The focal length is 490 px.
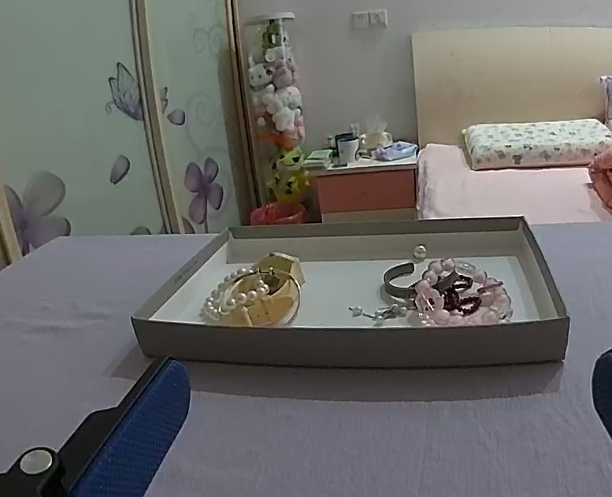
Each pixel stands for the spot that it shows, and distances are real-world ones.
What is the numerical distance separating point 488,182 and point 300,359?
4.923 feet

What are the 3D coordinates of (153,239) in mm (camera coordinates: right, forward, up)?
(-213, 658, 11)

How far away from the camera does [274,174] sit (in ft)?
7.610

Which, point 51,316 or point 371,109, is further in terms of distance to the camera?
point 371,109

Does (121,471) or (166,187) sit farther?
(166,187)

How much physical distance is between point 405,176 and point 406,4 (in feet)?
2.804

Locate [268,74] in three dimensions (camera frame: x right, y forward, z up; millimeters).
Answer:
(-193, 2155, 798)

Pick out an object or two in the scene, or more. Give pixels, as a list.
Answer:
- cuff [399,279]

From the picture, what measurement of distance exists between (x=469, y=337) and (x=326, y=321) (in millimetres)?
131

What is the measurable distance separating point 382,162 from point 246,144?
0.770 metres

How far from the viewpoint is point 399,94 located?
2241mm

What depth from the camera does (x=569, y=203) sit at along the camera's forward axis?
136.1 cm

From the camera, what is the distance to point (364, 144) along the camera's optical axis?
2223 millimetres

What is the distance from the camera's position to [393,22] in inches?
83.54

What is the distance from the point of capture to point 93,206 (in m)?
1.373

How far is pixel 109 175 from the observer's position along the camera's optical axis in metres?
1.449

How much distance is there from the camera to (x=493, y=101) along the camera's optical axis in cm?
207.9
